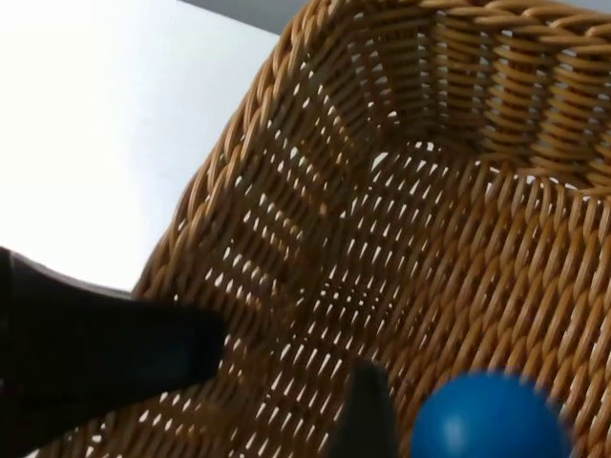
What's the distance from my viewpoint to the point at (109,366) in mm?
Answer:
161 millimeters.
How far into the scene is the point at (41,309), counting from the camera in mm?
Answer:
Its depth is about 146 millimeters.
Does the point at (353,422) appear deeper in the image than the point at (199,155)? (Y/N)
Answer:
N.
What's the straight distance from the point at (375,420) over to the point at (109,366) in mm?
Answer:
That's roughly 94 millimeters.
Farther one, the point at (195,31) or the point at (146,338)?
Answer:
The point at (195,31) sits farther back.
